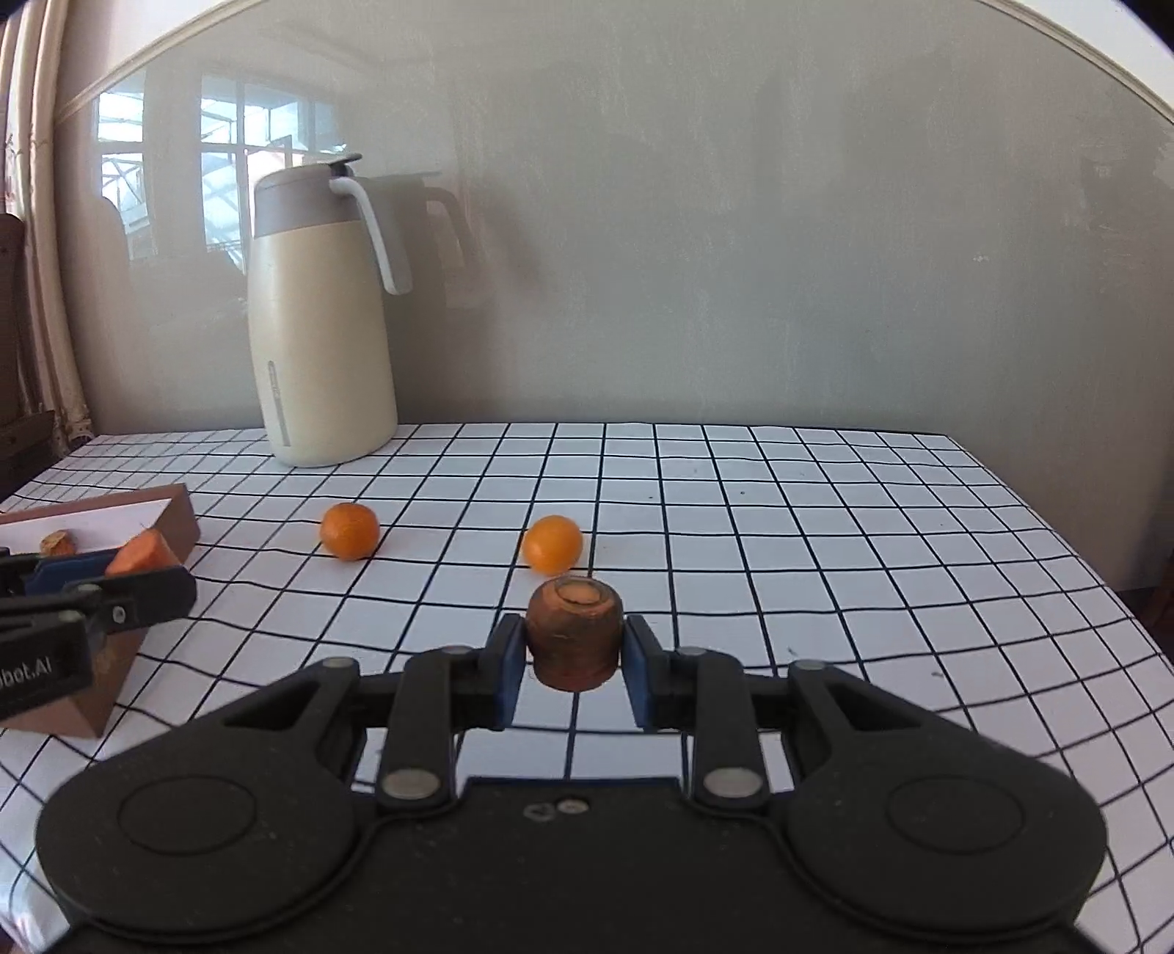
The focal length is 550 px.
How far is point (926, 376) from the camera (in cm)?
49.6
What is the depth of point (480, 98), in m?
0.420
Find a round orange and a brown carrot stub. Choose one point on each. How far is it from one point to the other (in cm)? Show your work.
Round orange: pixel (552, 544), depth ≈ 30.5 cm
Brown carrot stub: pixel (577, 614), depth ≈ 13.1 cm
Difference in the image plane ≈ 1.3 cm
Depth difference = 30.5 − 13.1 = 17.4 cm
Distance = √(difference in the image plane² + depth difference²) = √(1.3² + 17.4²) = 17.4 cm
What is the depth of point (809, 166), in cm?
41.8
